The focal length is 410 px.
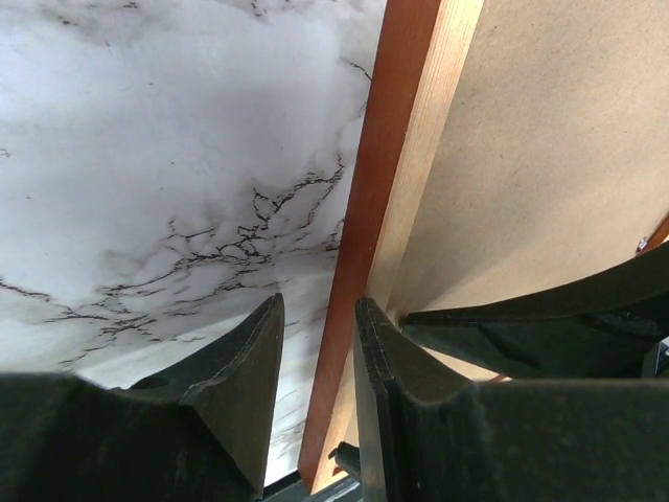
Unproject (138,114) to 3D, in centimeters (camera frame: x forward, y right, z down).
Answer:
(9.0, -4.4, -3.1)

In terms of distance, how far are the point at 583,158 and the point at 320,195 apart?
143 mm

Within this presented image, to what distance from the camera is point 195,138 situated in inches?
3.96

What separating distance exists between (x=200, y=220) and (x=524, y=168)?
133 millimetres

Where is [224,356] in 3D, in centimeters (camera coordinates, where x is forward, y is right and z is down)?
(9.1, -2.5, 2.2)

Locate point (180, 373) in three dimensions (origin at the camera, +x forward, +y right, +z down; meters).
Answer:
(0.080, -0.031, 0.023)

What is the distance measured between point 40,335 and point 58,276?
2.1 centimetres

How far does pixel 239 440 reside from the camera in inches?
2.93

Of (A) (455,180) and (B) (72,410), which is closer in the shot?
(B) (72,410)

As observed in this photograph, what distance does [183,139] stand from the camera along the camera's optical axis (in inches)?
3.89

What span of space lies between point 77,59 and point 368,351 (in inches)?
3.33

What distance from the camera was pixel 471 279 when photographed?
8.02 inches

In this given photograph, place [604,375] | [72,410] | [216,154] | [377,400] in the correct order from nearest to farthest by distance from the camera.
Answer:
[72,410] → [377,400] → [216,154] → [604,375]

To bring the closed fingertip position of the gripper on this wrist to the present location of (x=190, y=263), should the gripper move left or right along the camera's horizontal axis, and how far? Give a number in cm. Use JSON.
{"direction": "left", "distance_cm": 3.8}

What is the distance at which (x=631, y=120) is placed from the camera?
0.664 ft

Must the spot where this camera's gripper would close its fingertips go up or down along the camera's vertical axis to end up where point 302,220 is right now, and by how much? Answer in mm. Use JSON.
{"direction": "up", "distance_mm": 31}

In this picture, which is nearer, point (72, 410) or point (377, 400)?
point (72, 410)

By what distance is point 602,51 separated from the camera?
0.157 m

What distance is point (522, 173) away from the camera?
173mm

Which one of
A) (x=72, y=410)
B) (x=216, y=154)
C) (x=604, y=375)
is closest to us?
(x=72, y=410)

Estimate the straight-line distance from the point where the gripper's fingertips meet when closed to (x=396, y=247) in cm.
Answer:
3.5

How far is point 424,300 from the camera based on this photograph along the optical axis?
191mm

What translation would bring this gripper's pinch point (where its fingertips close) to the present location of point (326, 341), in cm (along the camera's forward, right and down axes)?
(3.4, 0.2, 2.0)

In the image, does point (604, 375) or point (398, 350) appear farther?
point (604, 375)

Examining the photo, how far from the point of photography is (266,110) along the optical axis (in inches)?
4.16

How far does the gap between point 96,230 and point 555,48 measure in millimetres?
155

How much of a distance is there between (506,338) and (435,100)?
0.305 feet
